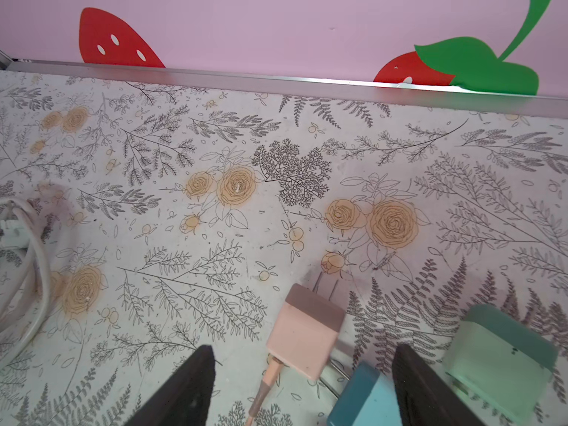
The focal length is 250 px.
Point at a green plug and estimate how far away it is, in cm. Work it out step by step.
Position in the image: (500, 368)
Opposite edges: (479, 397), (522, 324)
Apparent span = √((522 - 479)² + (397 - 324)²) = 85 px
Actual span ≈ 4.6 cm
Depth = focal length × actual span / apparent span = 250 × 4.6 / 85 = 13.5 cm
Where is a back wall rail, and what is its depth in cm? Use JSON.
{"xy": [337, 83], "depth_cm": 27.8}
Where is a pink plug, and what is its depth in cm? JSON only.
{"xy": [304, 334], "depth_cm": 16.6}
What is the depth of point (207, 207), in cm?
24.2
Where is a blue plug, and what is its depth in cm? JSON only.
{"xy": [366, 406], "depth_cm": 14.5}
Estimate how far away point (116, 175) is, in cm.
27.8
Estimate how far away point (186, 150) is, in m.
0.27
